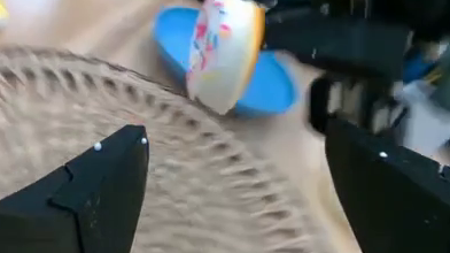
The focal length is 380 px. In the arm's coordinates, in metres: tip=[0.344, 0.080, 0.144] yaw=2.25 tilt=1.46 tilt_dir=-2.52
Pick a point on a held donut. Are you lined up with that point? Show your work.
Held donut: pixel (224, 50)
Spot straight below the gripper: below the image
Gap right in the image ≈ -0.011 m
Gap up in the image ≈ 0.028 m
Image right, in the arm's axes = (cos(yaw), sin(yaw)) = (cos(2.25), sin(2.25)) = (-0.628, 0.778)
Image up, in the arm's axes = (-sin(yaw), cos(yaw)) = (-0.778, -0.628)
Move = gap right * image right + gap up * image up = -0.011 * (-0.628, 0.778) + 0.028 * (-0.778, -0.628) = (-0.015, -0.026) m
New position = tip + move = (0.344, 0.080) + (-0.015, -0.026) = (0.329, 0.054) m
Length of the move = sqrt((-0.015)^2 + (-0.026)^2) = 0.030 m
Lined up (within 0.02 m)? 0.030 >= 0.02, so no
